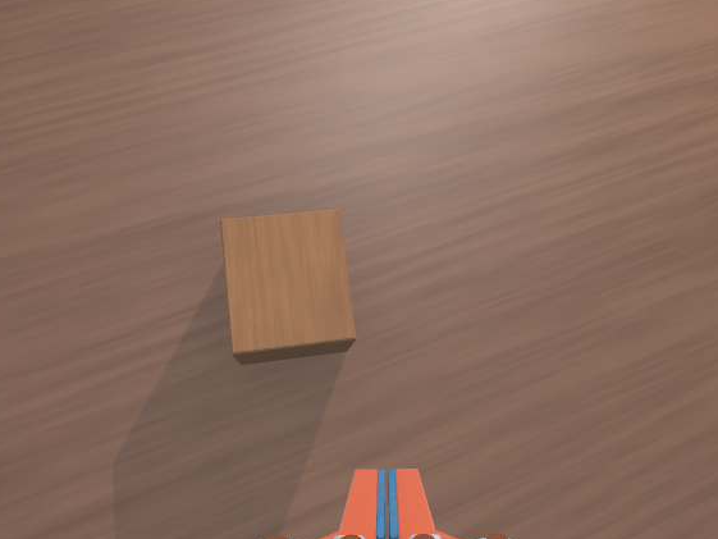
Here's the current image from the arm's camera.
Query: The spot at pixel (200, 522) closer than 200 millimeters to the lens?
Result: no
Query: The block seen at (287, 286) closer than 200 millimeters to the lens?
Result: no
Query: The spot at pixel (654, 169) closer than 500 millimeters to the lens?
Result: yes
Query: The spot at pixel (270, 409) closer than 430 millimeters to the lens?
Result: yes
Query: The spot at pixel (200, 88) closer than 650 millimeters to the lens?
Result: yes
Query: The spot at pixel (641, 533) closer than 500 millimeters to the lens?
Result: yes
